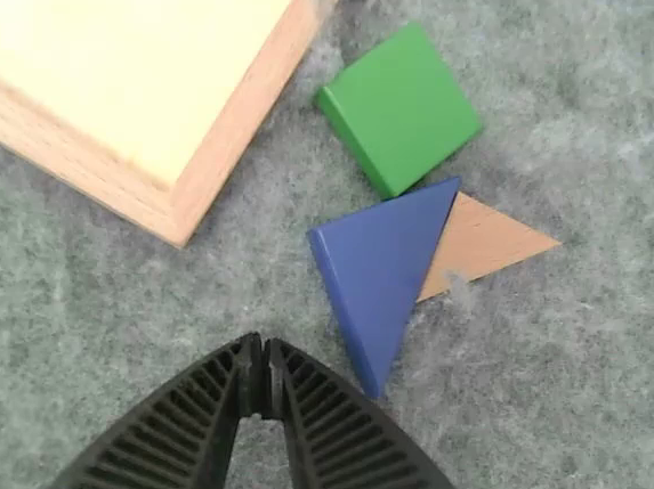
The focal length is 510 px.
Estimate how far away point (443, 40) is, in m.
0.152
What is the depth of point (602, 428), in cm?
16.3
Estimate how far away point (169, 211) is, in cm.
12.6
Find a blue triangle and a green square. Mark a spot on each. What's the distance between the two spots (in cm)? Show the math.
Blue triangle: at (373, 254), depth: about 13.8 cm
Green square: at (396, 106), depth: about 14.2 cm
Gap across the image: about 4.2 cm
Depth gap = 14.2 - 13.8 = 0.4 cm
Distance = sqrt(gap across the image^2 + depth gap^2) = sqrt(4.2^2 + 0.4^2) = 4.2 cm
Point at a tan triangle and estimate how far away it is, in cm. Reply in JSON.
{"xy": [483, 241], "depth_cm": 14.7}
